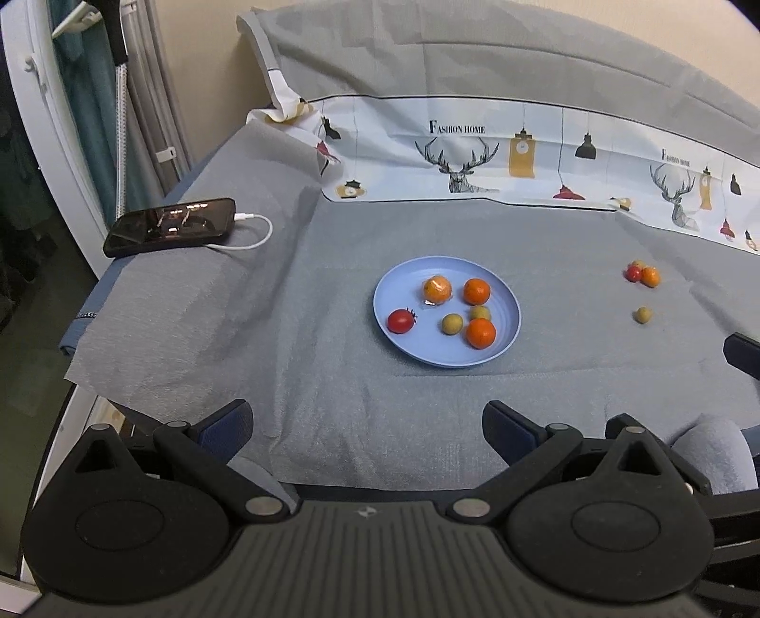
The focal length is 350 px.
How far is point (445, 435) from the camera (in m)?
0.361
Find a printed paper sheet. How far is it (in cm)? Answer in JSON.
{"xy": [523, 157], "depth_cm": 68.7}
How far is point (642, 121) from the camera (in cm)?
55.4
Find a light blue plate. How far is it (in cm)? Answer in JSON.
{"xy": [409, 350], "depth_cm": 43.0}
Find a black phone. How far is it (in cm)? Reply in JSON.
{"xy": [171, 226], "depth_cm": 34.4}
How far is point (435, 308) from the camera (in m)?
0.473
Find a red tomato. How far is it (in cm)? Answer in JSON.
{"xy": [400, 321], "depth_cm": 43.6}
